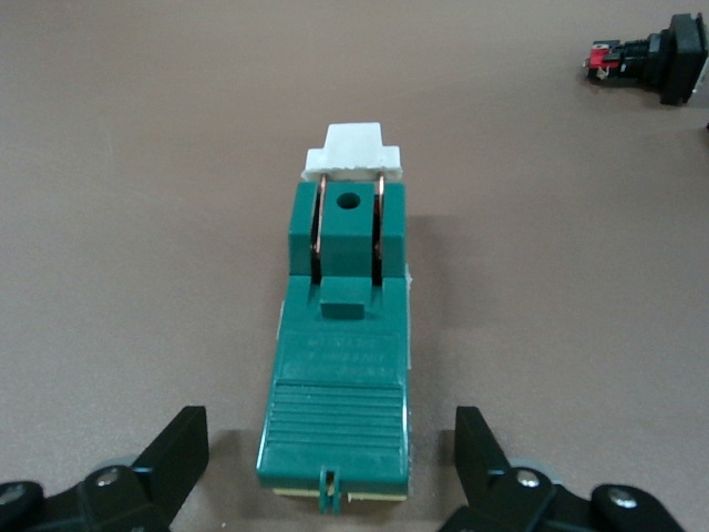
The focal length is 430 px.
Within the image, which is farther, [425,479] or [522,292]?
[522,292]

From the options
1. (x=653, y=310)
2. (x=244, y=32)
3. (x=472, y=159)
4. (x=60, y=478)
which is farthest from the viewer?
(x=244, y=32)

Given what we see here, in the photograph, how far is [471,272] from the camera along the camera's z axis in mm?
193

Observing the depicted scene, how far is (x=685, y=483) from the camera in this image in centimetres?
13.9

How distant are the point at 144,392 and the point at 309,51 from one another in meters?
0.269

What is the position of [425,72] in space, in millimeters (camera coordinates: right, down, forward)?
(47, -138, 298)

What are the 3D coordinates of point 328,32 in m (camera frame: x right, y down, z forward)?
(-0.024, -0.190, 0.340)

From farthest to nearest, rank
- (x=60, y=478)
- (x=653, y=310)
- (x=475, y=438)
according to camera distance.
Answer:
(x=653, y=310) → (x=60, y=478) → (x=475, y=438)

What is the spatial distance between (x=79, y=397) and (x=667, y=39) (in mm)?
361

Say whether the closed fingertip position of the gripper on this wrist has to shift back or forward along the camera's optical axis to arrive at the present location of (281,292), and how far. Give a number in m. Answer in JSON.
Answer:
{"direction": "forward", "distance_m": 0.026}

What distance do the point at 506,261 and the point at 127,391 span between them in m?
0.168

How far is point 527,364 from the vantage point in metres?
0.166

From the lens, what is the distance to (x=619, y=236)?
0.664 ft

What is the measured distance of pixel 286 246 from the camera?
0.677 feet

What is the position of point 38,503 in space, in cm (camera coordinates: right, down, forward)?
(-7.6, 5.6, 10.2)

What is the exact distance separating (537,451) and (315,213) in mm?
113

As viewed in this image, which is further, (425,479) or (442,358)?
(442,358)

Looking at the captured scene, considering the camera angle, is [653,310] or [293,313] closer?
[293,313]

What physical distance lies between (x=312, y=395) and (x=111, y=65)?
32.0cm

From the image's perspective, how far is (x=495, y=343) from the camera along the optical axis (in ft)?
0.562

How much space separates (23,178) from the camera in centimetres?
24.4

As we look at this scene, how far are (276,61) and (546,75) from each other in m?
0.191

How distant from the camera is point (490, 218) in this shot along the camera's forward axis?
0.212 m

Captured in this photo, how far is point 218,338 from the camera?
0.583ft

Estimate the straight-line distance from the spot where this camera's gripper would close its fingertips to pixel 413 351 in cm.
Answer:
4.5

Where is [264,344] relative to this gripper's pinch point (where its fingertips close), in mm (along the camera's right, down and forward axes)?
(-28, -32, 11)

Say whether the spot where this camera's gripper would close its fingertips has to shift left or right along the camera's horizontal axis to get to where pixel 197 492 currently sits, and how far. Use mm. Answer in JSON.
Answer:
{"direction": "left", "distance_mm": 43}
